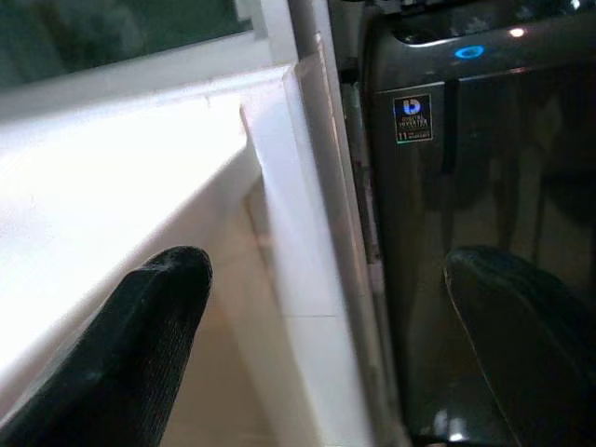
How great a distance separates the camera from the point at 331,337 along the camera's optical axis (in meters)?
0.470

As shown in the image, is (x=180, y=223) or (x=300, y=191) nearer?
(x=180, y=223)

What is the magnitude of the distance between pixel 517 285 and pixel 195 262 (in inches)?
2.70

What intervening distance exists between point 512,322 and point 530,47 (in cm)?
42.2

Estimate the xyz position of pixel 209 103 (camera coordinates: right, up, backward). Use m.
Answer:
(-0.083, 0.108, -0.341)

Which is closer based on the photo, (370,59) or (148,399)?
(148,399)

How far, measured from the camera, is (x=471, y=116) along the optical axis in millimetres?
431

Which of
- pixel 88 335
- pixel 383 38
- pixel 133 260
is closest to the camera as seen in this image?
pixel 88 335

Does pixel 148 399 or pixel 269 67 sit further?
pixel 269 67

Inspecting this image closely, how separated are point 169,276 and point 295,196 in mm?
299

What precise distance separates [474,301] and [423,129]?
0.403 metres

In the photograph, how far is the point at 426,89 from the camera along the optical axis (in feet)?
1.422

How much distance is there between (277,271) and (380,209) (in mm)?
189

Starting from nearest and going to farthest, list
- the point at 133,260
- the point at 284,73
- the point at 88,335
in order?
1. the point at 88,335
2. the point at 133,260
3. the point at 284,73

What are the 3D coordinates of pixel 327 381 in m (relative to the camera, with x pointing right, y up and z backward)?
(0.034, -0.208, -0.502)

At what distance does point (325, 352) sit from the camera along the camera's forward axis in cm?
48.1

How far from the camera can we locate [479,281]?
84mm

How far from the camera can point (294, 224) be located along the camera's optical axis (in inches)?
15.40

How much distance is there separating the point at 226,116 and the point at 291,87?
2.42 inches

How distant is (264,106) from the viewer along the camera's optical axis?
324 mm

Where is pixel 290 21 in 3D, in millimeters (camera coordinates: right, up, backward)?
(-9, 171, -322)

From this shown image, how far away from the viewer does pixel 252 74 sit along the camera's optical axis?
33.0cm

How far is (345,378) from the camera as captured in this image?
49.7 centimetres
